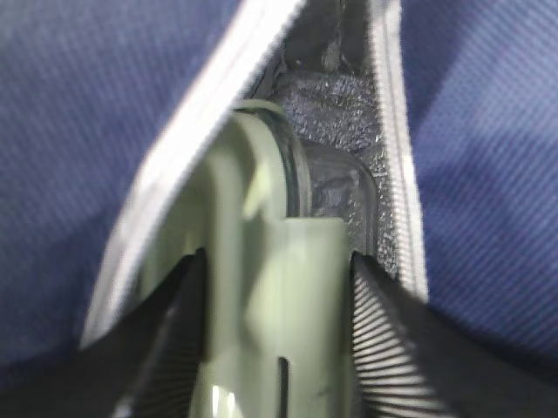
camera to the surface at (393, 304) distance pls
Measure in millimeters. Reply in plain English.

I'd say 89 millimetres.

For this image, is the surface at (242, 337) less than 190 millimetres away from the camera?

yep

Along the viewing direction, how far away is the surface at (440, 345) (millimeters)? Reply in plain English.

About 75 millimetres.

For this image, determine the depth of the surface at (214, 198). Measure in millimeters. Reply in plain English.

100 millimetres, roughly.

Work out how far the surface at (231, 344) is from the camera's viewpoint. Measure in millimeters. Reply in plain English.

It's about 96 millimetres away.

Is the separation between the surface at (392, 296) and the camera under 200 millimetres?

yep

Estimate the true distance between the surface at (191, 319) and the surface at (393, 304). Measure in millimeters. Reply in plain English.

approx 43 millimetres

